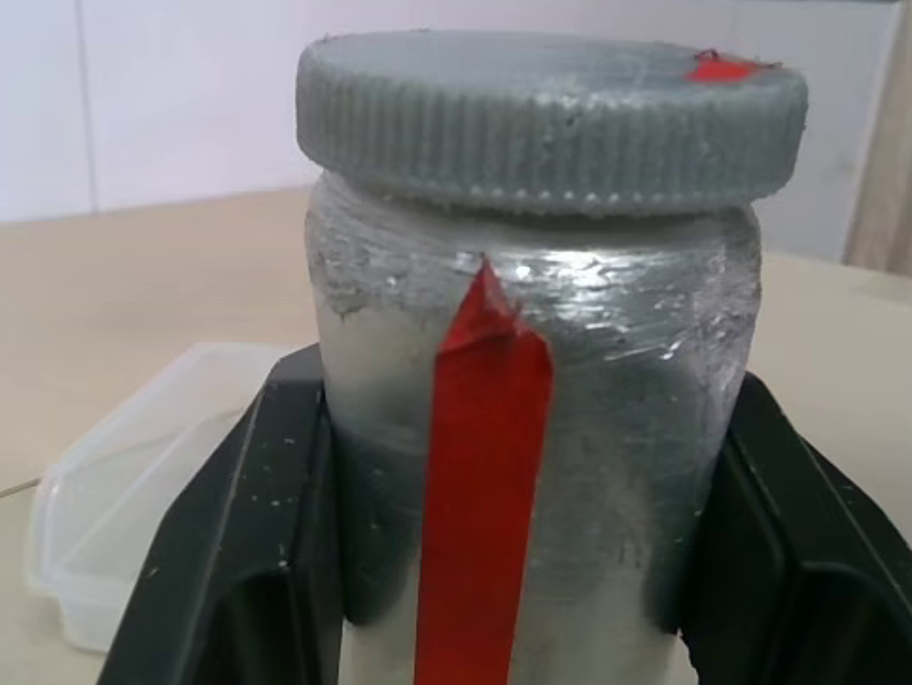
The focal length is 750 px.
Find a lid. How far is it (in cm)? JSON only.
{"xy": [549, 116], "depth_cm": 5.5}
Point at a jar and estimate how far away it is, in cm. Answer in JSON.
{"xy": [525, 428], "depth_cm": 6.1}
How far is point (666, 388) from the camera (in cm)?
6.2
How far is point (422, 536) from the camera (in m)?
0.066
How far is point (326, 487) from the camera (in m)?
0.069
